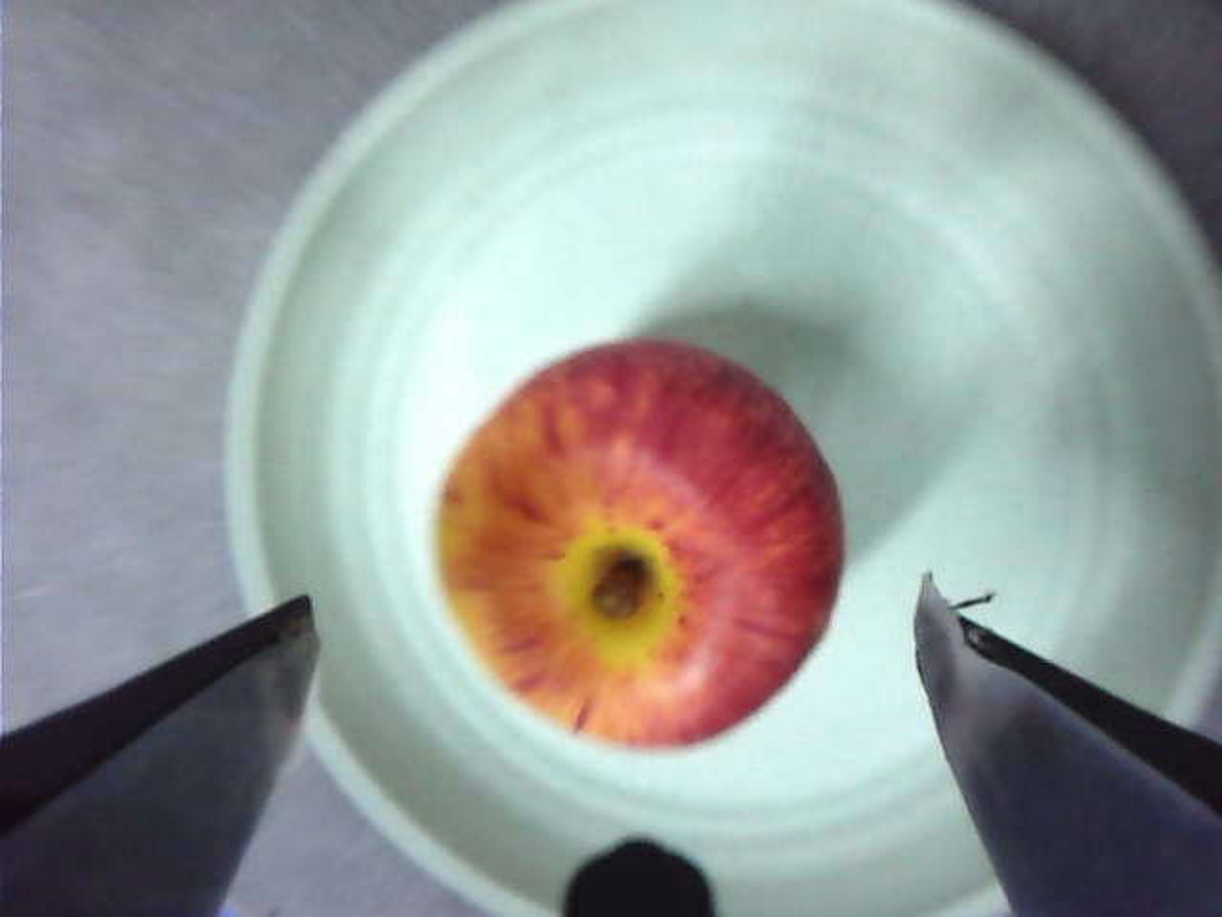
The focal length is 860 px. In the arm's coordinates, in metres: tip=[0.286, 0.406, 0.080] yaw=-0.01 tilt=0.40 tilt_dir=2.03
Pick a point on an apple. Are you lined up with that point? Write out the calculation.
Apple: pixel (642, 539)
Spot straight below the gripper: (625, 622)
Error right in the picture: about 0.003 m
Error up in the picture: about 0.014 m
Picture right, in the arm's axes = (cos(yaw), sin(yaw)) = (cos(-0.01), sin(-0.01)) = (1.000, -0.010)
Picture up, in the arm's axes = (-sin(yaw), cos(yaw)) = (0.010, 1.000)
Move = error right * picture right + error up * picture up = 0.003 * (1.000, -0.010) + 0.014 * (0.010, 1.000) = (0.003, 0.014) m
Target = tip + move = (0.286, 0.406) + (0.003, 0.014) = (0.289, 0.420) m
Distance to move = sqrt(0.003^2 + 0.014^2) = 0.014 m
Lined up (within 0.02 m)? 0.014 < 0.02, so yes
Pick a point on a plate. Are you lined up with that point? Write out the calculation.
Plate: pixel (384, 344)
Spot straight below the gripper: (625, 622)
Error right in the picture: about -0.070 m
Error up in the picture: about 0.050 m
Picture right, in the arm's axes = (cos(yaw), sin(yaw)) = (cos(-0.01), sin(-0.01)) = (1.000, -0.010)
Picture up, in the arm's axes = (-sin(yaw), cos(yaw)) = (0.010, 1.000)
Move = error right * picture right + error up * picture up = -0.070 * (1.000, -0.010) + 0.050 * (0.010, 1.000) = (-0.070, 0.051) m
Target = tip + move = (0.286, 0.406) + (-0.070, 0.051) = (0.216, 0.457) m
Distance to move = sqrt((-0.070)^2 + 0.051^2) = 0.087 m
Lined up (within 0.02 m)? 0.087 >= 0.02, so no
